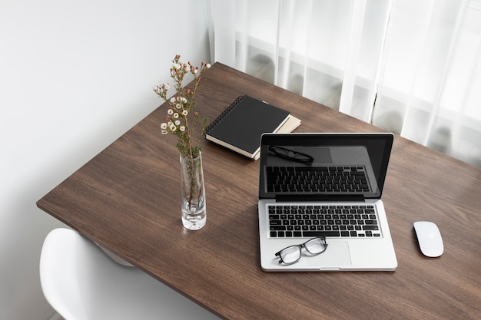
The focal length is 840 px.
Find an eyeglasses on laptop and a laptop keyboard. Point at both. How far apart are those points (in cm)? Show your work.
Eyeglasses on laptop: at (296, 250), depth ≈ 205.2 cm
Laptop keyboard: at (323, 221), depth ≈ 212.0 cm
Gap across the image ≈ 9.7 cm
Depth gap = 212.0 − 205.2 = 6.8 cm
Straight-line distance = √(gap across the image² + depth gap²) = √(9.7² + 6.8²) = 11.8 cm
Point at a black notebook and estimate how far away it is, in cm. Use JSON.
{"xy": [249, 125], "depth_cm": 235.0}
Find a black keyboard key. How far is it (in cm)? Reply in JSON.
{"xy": [320, 233], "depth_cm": 209.7}
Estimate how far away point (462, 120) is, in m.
2.384
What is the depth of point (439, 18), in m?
2.265
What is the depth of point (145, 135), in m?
2.378
